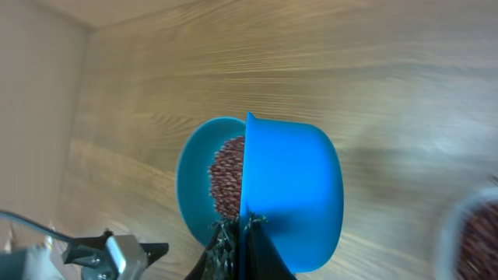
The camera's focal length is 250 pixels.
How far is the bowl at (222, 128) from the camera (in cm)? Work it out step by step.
Actual span: about 15.6 cm
Edges: (188, 228), (219, 117)
Apparent span = sqrt((219 - 188)^2 + (228 - 117)^2) = 115 px
Distance from the camera = focal length * actual span / apparent span = 250 * 15.6 / 115 = 33.9 cm
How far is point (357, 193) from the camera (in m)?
0.316
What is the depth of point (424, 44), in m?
0.292
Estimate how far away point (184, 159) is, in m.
0.366
